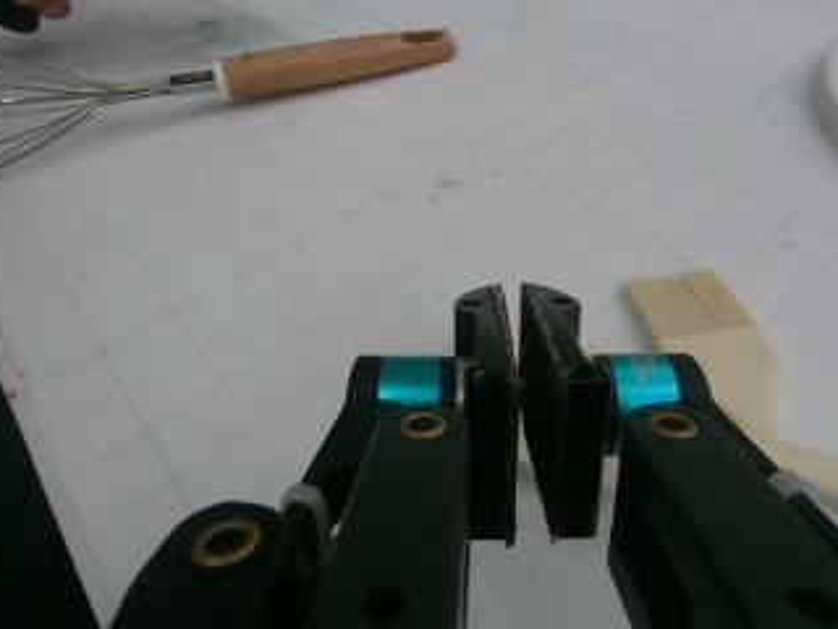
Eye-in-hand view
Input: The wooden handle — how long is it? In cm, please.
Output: ~11.9 centimeters
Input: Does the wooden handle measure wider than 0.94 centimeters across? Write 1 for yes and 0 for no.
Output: 1
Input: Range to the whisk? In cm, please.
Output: ~29.8 centimeters
